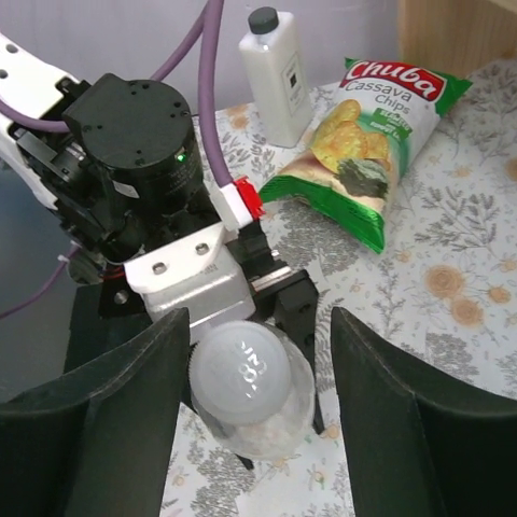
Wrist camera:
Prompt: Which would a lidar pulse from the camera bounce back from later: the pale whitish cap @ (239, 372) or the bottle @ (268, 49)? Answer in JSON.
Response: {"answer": "the bottle"}

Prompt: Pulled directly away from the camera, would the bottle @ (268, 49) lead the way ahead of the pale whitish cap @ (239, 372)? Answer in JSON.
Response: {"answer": "yes"}

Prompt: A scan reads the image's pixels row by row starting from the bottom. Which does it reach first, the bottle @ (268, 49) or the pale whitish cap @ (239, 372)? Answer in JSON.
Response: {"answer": "the pale whitish cap"}

